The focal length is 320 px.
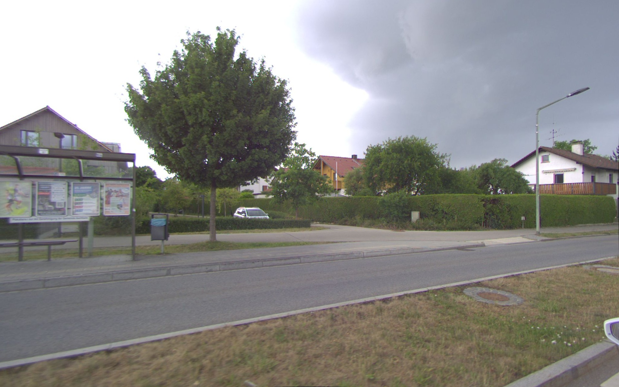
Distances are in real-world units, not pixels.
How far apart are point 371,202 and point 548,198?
11.4 metres

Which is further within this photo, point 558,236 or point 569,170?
point 569,170

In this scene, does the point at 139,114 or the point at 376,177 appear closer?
the point at 139,114

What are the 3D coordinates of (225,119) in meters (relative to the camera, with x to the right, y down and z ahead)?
(-2.30, -1.94, 8.46)

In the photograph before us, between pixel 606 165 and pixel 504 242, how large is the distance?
116 ft

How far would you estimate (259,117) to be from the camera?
342 inches

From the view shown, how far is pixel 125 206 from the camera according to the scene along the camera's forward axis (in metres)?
8.98

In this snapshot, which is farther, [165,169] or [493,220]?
[493,220]

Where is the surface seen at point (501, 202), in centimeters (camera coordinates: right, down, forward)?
(1097, 34, 1831)

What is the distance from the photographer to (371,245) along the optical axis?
33.2ft

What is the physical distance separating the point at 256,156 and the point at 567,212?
23.5m

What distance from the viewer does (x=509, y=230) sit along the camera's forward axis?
16.6 meters

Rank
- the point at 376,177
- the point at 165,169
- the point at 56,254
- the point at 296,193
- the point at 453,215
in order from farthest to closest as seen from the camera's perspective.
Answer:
1. the point at 376,177
2. the point at 296,193
3. the point at 453,215
4. the point at 165,169
5. the point at 56,254

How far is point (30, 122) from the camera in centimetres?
2860

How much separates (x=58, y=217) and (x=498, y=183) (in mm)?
31358

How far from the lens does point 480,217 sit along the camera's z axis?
1831 centimetres

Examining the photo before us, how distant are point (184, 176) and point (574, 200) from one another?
25779mm

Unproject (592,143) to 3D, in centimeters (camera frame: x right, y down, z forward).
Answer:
(5052, -898, 5712)

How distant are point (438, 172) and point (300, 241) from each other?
17.1 m

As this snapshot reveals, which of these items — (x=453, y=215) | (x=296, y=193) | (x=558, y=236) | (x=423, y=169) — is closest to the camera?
(x=558, y=236)

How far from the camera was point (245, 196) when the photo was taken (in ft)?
120

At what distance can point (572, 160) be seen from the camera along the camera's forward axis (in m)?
36.8

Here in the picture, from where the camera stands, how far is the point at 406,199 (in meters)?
20.9
